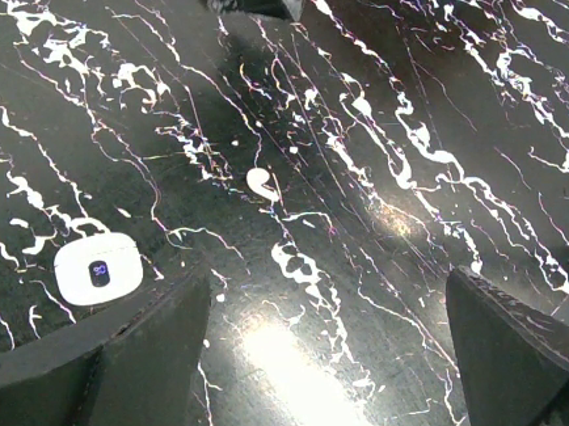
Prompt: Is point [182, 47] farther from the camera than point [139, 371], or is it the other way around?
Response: Point [182, 47]

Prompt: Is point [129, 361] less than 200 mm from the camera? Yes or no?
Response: Yes

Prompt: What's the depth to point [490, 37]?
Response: 512 mm

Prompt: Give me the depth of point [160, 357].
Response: 110 mm

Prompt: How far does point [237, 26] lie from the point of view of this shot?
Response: 455 mm

